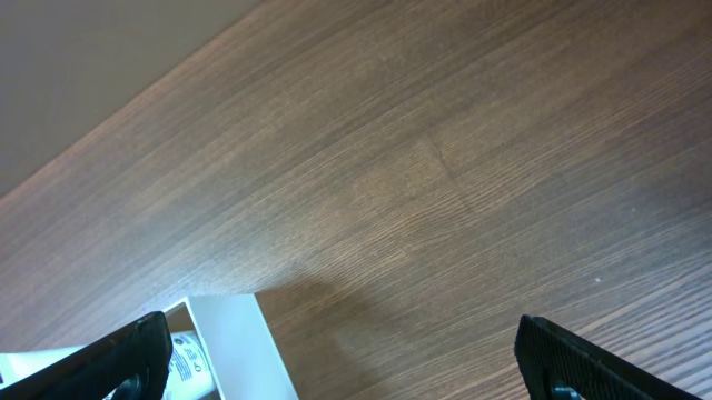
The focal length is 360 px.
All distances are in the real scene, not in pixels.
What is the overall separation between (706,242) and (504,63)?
0.754 ft

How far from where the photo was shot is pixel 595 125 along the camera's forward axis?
12.95 inches

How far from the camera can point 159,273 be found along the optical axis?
0.424 metres

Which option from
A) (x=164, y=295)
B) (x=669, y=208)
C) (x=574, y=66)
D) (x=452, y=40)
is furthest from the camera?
(x=164, y=295)

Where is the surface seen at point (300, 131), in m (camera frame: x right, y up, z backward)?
(-0.059, 0.077, -0.414)

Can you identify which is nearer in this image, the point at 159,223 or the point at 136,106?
the point at 159,223

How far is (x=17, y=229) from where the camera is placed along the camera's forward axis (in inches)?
19.93

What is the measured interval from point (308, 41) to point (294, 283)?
0.945ft

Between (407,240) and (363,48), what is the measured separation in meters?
0.227

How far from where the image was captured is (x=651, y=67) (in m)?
0.327

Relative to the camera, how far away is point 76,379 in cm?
6.2

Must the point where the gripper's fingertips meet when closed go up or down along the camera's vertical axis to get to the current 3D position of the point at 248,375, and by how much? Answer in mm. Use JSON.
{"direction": "down", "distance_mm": 113}

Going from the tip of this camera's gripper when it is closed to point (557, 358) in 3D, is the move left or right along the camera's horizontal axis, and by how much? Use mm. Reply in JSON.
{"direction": "right", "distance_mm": 45}

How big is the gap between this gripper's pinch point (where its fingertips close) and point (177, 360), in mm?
221

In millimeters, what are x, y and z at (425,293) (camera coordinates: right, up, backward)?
(68, -89, -337)

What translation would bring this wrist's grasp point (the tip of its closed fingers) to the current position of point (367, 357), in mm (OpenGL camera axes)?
(14, -114, -244)

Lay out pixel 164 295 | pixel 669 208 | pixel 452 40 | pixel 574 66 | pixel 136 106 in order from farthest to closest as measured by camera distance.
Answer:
pixel 136 106 > pixel 164 295 > pixel 452 40 > pixel 574 66 > pixel 669 208

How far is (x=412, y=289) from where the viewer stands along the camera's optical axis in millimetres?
341

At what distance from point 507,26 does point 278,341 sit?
0.403 metres

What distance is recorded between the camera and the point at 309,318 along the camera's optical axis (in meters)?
0.363

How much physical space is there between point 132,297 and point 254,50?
1.108ft

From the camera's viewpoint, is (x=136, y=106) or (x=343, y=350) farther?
(x=136, y=106)

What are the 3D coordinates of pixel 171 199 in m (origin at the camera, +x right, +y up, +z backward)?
(-0.223, -0.001, -0.443)

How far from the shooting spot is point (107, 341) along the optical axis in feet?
0.239

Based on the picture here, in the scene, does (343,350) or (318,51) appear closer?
(343,350)

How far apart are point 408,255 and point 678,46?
31.0 centimetres

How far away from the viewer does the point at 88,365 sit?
0.213 feet
